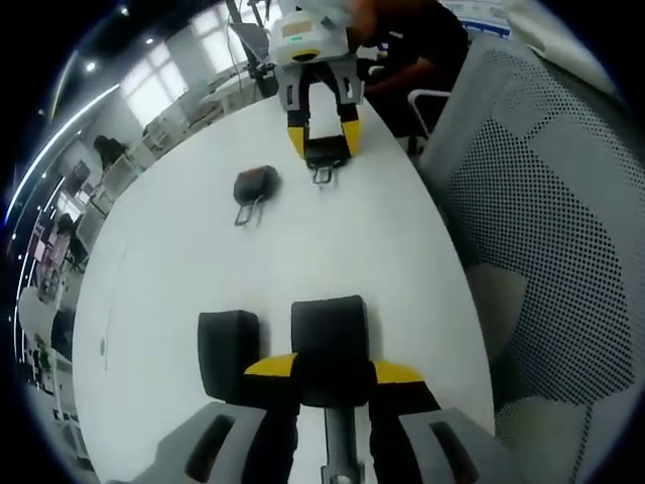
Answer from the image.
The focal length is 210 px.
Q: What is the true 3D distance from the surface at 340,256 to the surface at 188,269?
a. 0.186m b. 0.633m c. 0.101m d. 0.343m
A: a.
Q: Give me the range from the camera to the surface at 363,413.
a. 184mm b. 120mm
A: b.
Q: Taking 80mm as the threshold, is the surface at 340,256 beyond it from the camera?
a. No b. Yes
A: b.
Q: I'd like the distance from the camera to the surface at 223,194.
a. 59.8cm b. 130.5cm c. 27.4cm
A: c.
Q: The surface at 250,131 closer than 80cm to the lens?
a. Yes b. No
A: a.
